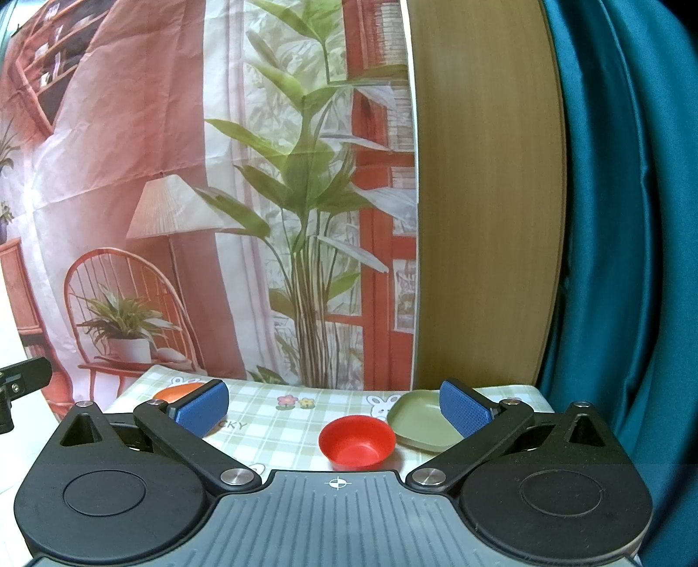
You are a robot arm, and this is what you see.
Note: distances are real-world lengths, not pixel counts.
d(the point at <358, 100>, the point at <280, 296>): 16 inches.
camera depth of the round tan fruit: Not found.
estimated depth of the red bowl at <357, 441>: 20 inches.
the wooden panel depth estimate: 23 inches.
green square plate (x, y): <421, 419>
